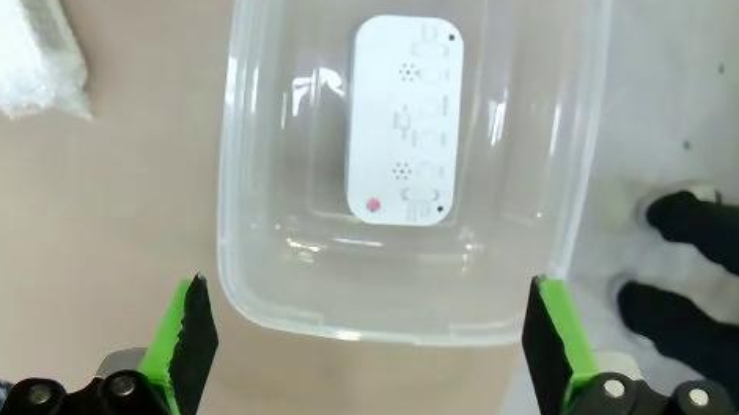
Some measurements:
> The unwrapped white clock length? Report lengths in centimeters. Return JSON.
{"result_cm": 13.3}
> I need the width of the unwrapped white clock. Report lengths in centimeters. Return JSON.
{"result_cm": 7.1}
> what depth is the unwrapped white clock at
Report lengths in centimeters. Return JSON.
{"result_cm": 36.1}
